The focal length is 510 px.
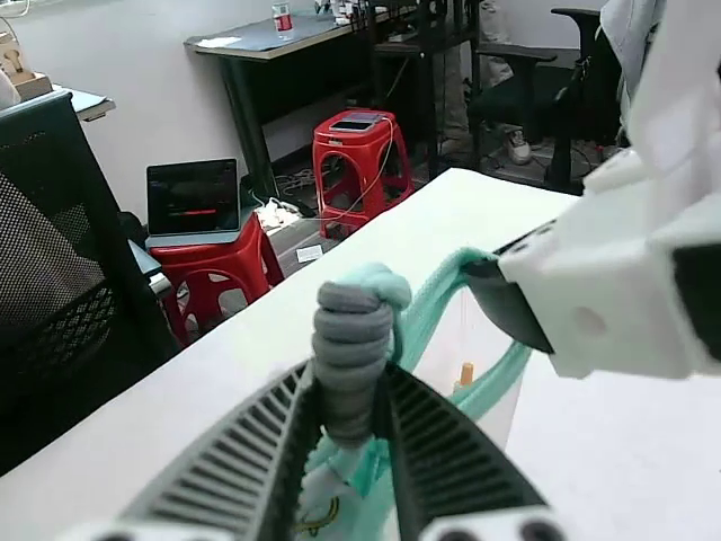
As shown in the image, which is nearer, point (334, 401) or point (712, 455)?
point (334, 401)

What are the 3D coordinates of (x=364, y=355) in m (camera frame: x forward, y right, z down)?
(0.121, 0.001, 0.020)

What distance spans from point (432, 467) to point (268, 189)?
2.58m

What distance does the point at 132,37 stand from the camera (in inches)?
84.71

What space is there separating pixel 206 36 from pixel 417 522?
2.63 meters

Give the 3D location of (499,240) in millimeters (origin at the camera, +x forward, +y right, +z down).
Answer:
(714, 195, -44)

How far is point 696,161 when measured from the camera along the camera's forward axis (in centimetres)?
12.8

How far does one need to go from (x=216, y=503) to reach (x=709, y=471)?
1.431 ft

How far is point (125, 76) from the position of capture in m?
2.18

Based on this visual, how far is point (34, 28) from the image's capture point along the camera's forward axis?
75.79 inches

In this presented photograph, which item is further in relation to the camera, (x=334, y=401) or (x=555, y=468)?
(x=555, y=468)

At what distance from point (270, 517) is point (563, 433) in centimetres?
41.4

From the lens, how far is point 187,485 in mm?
87

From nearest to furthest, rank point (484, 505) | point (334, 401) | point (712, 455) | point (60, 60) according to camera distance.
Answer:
point (484, 505)
point (334, 401)
point (712, 455)
point (60, 60)

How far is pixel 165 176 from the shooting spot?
1579 millimetres

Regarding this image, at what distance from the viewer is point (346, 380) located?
4.69 inches

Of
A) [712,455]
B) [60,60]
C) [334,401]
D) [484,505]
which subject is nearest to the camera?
[484,505]

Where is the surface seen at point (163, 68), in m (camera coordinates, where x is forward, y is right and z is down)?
(2.267, -0.871, -0.904)

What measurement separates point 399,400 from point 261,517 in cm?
4.0

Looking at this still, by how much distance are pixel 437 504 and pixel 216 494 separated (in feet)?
0.12

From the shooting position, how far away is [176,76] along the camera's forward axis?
2.31 meters

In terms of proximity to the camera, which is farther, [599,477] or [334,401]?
[599,477]

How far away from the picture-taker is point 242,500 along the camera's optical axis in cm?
8.5
